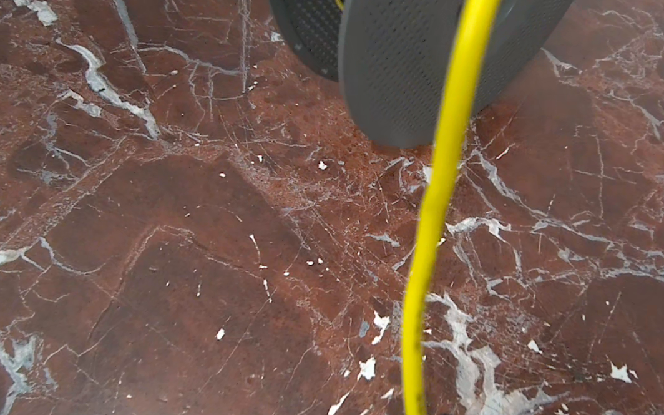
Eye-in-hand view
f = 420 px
nearer of the surface at (x=193, y=396) and the surface at (x=306, y=143): The surface at (x=193, y=396).
farther from lens, the surface at (x=405, y=214) or the surface at (x=223, y=85): The surface at (x=223, y=85).
the surface at (x=44, y=85) z distance from camera: 13.8 inches.
